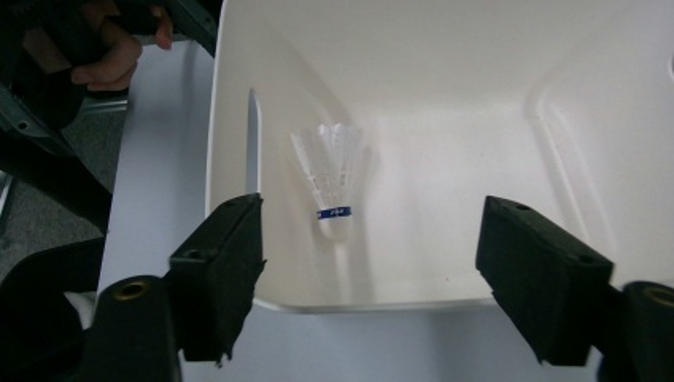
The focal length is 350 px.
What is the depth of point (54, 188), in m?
0.400
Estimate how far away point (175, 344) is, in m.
0.056
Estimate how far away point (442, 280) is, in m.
0.251
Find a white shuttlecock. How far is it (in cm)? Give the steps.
Location: (326, 145)
Edge pixels: (326, 126), (326, 236)
Span in pixels = 236 - 126 = 110 px
Physical span ≈ 8.2 cm
Distance from the camera = focal length · physical span / span in pixels = 350 · 8.2 / 110 = 26.1 cm
